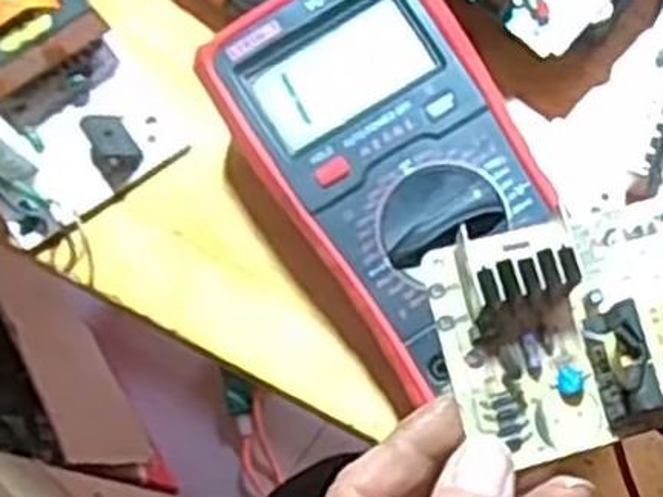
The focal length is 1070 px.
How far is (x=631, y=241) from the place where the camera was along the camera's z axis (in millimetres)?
322

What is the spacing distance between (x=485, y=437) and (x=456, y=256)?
0.182 feet

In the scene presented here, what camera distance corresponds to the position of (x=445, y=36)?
0.400 metres

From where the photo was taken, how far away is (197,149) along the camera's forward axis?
0.469 metres

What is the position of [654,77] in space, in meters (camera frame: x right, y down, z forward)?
(0.132, -0.072, 0.427)

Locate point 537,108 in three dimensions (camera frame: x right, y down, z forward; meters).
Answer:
(0.084, -0.057, 0.431)

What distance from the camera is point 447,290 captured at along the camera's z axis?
12.64 inches

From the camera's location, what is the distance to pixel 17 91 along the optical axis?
0.486m

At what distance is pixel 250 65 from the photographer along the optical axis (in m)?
0.415

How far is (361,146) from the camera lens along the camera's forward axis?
15.67 inches

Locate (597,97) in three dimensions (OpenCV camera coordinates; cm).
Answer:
(10.9, -6.3, 43.1)

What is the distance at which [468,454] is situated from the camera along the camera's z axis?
30.3 cm

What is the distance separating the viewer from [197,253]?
0.457 meters
